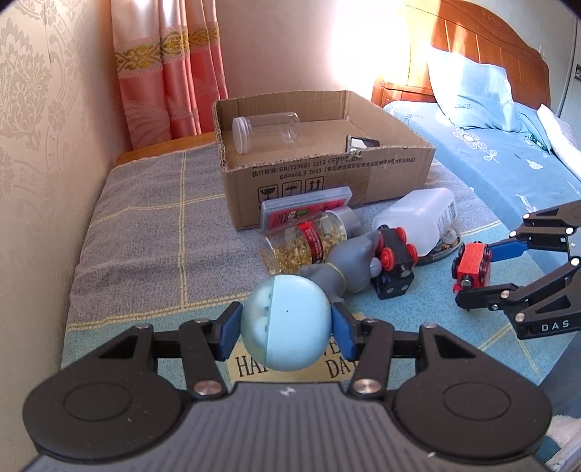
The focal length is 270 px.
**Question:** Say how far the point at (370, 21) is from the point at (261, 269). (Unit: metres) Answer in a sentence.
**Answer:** The point at (261, 269) lies at a distance from the point at (370, 21) of about 1.195 m.

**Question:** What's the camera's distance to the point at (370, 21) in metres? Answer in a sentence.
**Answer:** The range from the camera to the point at (370, 21) is 0.824 m.

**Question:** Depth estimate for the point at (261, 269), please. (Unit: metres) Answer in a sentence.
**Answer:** Measured from the camera, the point at (261, 269) is 0.253 m away.

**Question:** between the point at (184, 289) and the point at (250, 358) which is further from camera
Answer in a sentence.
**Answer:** Between the point at (184, 289) and the point at (250, 358), the more distant from the lens is the point at (184, 289).

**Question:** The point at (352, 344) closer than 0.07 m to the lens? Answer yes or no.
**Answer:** No

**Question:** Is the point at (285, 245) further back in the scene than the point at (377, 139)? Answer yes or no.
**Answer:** No

